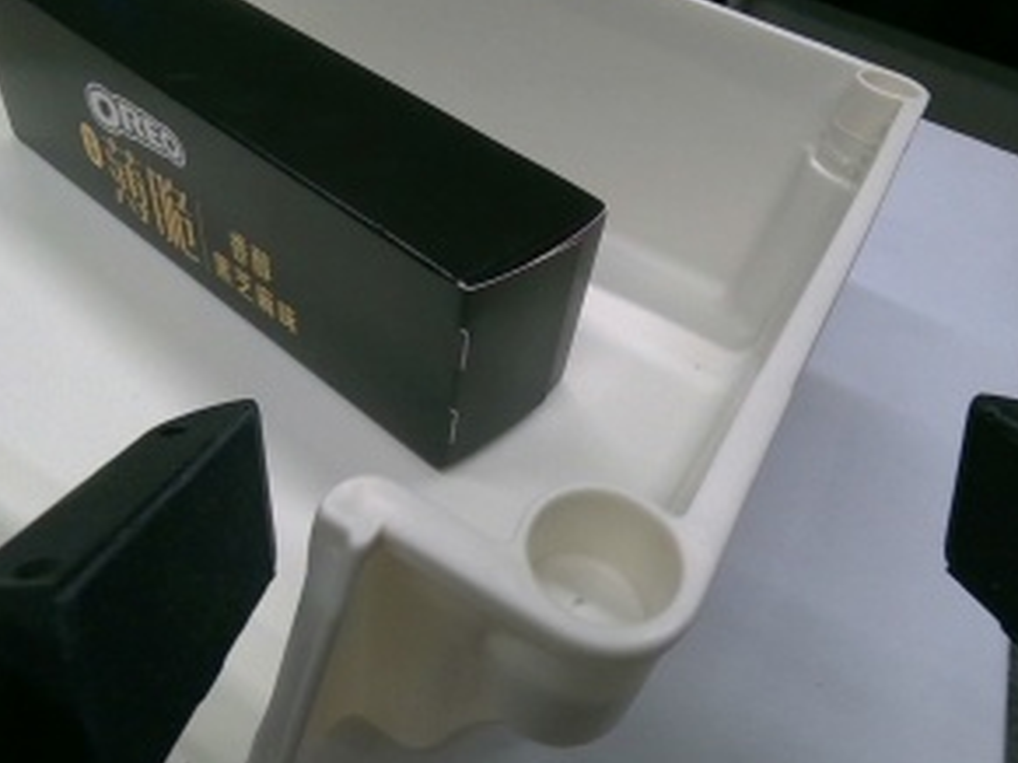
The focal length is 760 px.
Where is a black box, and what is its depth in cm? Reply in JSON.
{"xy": [383, 236], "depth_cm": 14.7}
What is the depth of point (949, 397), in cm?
24.3
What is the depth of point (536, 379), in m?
0.19
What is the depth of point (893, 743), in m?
0.16
